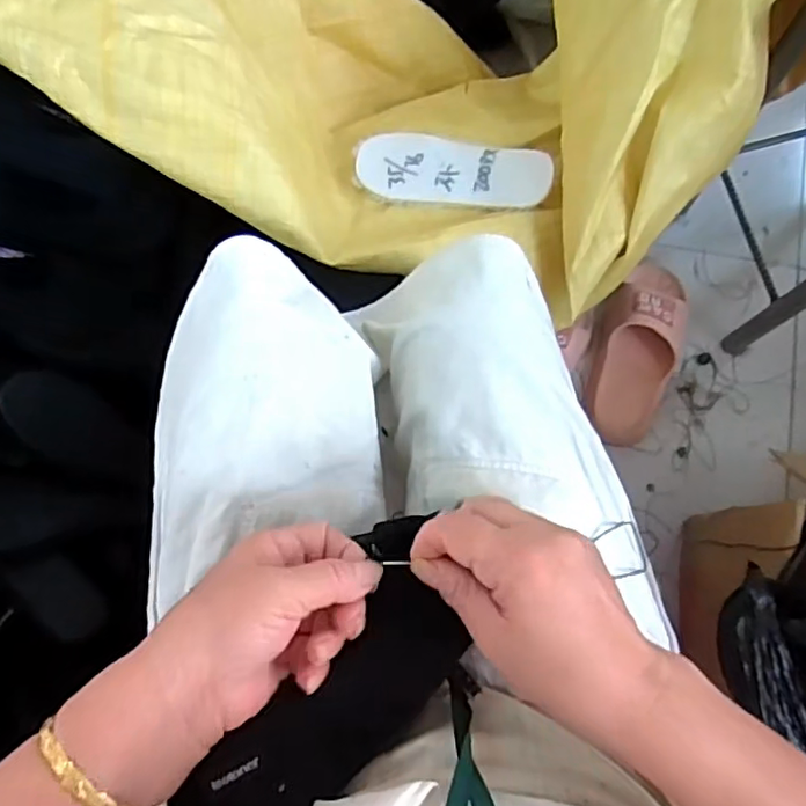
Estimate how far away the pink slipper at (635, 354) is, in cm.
88.9
